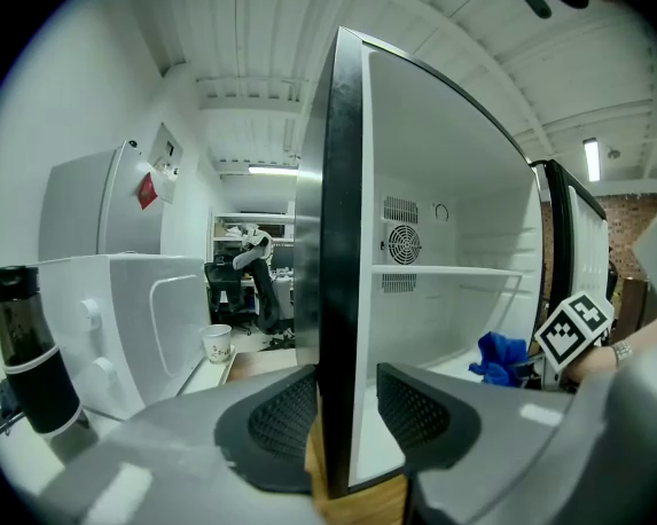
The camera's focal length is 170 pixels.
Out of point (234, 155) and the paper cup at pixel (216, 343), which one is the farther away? Point (234, 155)
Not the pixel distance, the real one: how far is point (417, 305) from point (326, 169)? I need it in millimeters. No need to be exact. 367 mm
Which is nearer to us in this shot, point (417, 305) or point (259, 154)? Point (417, 305)
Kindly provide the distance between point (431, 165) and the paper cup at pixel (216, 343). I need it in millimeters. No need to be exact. 570 mm
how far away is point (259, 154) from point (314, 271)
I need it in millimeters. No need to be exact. 3513 mm
